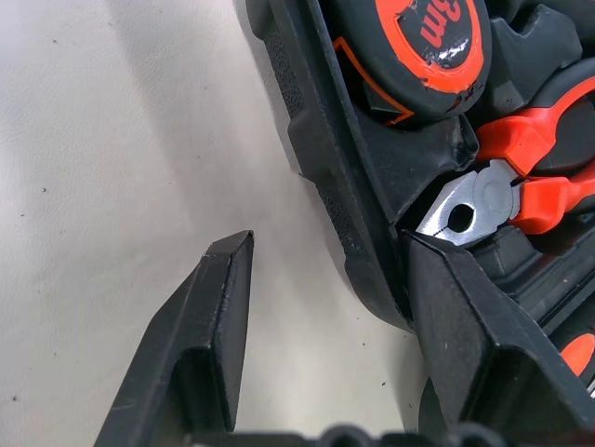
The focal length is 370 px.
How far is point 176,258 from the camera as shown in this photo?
10.0cm

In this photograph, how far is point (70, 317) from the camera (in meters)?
0.089

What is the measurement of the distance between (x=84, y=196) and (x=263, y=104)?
57mm

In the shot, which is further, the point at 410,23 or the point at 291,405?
the point at 291,405

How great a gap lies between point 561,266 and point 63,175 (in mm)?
154

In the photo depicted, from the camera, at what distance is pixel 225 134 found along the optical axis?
0.358 ft

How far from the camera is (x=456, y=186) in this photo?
0.108 meters

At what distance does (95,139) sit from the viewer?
0.094 m

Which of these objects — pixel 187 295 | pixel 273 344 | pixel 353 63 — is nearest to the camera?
pixel 187 295

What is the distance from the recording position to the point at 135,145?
9.8cm

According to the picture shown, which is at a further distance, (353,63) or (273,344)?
(273,344)

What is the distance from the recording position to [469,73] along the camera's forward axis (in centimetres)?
10.0

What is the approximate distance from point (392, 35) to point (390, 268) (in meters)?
0.058

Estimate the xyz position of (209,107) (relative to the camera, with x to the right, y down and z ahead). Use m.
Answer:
(-0.026, -0.035, 0.108)

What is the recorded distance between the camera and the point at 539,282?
0.119 metres

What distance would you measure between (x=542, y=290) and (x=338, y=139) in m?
0.088

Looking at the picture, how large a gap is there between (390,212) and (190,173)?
2.21 inches

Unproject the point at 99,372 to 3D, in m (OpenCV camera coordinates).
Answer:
(-0.049, 0.036, 0.090)

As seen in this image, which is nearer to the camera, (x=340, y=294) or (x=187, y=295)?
(x=187, y=295)

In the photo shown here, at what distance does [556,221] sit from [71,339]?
145 millimetres

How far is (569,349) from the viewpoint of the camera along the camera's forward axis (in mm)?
126

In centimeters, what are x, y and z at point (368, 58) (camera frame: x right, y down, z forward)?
(1.7, -4.0, 8.8)

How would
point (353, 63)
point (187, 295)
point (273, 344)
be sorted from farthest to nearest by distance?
point (273, 344)
point (353, 63)
point (187, 295)
